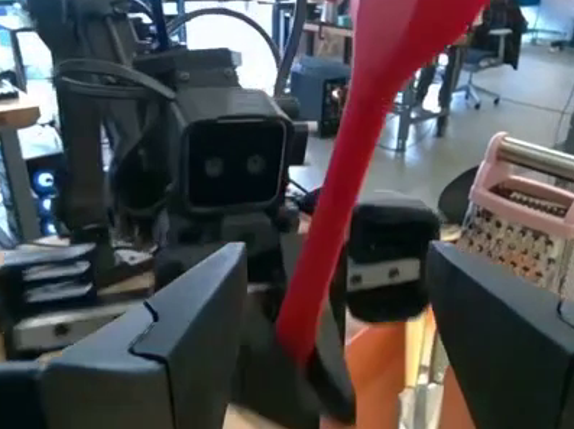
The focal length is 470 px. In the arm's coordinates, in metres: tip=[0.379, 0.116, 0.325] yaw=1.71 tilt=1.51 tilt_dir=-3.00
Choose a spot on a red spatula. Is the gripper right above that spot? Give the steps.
Red spatula: pixel (415, 16)
Spot straight below the gripper: (346, 411)
Error right in the picture ≈ 0.012 m
Error up in the picture ≈ 0.004 m
Picture right, in the arm's axes = (cos(yaw), sin(yaw)) = (cos(1.71), sin(1.71)) = (-0.139, 0.990)
Picture up, in the arm's axes = (-sin(yaw), cos(yaw)) = (-0.990, -0.139)
Move = error right · picture right + error up · picture up = 0.012 · (-0.139, 0.990) + 0.004 · (-0.990, -0.139) = (-0.006, 0.011) m
New position = tip + move = (0.379, 0.116) + (-0.006, 0.011) = (0.373, 0.127) m
Distance to move = √((-0.006)² + 0.011²) = 0.013 m
Lined up (within 0.02 m)? 0.013 < 0.02, so yes
